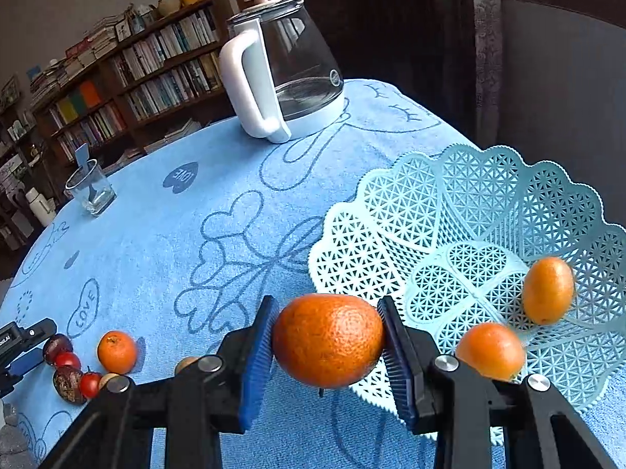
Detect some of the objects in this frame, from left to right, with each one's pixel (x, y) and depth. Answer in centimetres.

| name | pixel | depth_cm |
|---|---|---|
| clear drinking glass | [88, 185] | 40.1 |
| red cherry tomato | [89, 386] | 18.8 |
| orange oval fruit | [117, 351] | 20.4 |
| orange oval fruit | [323, 341] | 9.2 |
| orange oval fruit | [492, 349] | 14.1 |
| orange oval fruit | [548, 290] | 15.2 |

